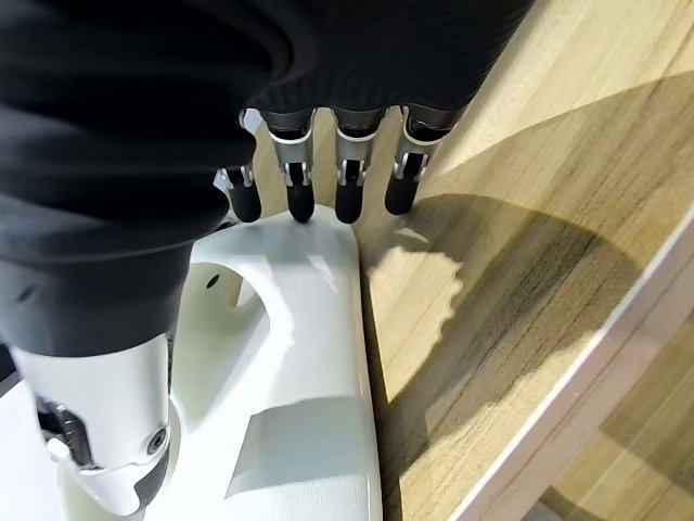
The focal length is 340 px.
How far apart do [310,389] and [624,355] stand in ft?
0.249

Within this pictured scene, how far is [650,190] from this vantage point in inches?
2.73

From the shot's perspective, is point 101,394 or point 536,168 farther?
point 536,168

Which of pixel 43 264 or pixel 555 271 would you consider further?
pixel 555 271

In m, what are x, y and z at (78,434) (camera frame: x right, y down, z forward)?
(-0.051, 0.032, 0.070)

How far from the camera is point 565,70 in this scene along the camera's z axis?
0.318 ft

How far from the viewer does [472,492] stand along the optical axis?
83 millimetres

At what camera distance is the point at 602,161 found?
3.15 inches

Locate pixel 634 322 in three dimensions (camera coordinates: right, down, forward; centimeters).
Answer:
(6.1, 0.9, 6.9)

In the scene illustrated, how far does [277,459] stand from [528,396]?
0.211 ft

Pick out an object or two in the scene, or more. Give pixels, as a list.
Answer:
- shelf (519, 217)

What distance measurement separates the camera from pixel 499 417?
8.2 centimetres

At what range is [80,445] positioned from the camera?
72 millimetres

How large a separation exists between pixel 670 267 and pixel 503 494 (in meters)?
0.063

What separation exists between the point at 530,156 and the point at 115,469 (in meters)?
0.134

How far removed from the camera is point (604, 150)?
0.080 m

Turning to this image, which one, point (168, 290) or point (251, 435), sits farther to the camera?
point (251, 435)

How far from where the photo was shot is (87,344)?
60 millimetres
